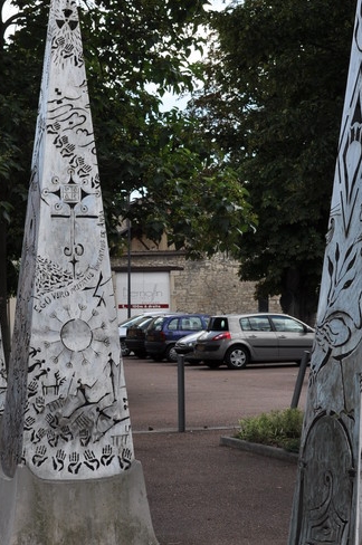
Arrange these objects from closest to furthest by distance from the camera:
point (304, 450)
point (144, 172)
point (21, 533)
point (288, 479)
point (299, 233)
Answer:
point (304, 450)
point (21, 533)
point (288, 479)
point (144, 172)
point (299, 233)

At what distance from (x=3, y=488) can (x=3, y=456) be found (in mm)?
348

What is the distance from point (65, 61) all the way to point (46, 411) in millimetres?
2386

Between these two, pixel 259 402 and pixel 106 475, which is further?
pixel 259 402

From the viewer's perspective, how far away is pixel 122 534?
24.9 feet

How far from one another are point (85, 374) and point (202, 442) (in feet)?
23.2

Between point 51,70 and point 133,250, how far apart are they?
51642mm

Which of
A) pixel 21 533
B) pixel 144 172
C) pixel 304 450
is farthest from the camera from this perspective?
pixel 144 172

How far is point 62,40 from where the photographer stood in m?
8.17

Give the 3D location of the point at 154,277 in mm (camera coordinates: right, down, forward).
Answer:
(-1284, 250, 58084)

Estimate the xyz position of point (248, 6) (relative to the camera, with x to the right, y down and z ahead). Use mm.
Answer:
(690, -2727, 12327)

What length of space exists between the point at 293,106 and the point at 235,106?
700cm

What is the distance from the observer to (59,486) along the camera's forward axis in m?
7.50

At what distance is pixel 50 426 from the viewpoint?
7580 mm

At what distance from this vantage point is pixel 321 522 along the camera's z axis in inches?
163

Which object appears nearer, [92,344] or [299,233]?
[92,344]

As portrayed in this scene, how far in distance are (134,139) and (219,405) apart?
4.75 m

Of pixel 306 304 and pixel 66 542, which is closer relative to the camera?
pixel 66 542

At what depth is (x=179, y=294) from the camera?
193ft

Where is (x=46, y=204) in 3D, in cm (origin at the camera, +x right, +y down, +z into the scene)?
(-88, -44, 777)

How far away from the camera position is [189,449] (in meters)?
13.9

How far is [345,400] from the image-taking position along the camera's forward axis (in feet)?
13.4

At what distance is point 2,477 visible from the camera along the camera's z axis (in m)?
7.83
